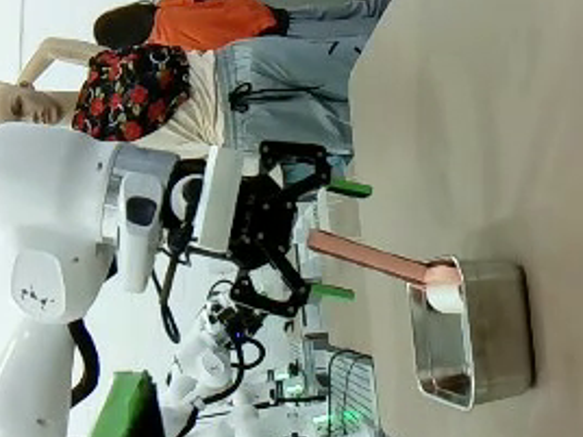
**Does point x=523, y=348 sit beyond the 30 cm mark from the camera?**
Yes

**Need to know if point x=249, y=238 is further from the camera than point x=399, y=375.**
No

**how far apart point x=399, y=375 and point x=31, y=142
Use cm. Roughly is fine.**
63 cm

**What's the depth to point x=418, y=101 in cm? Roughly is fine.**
87 cm

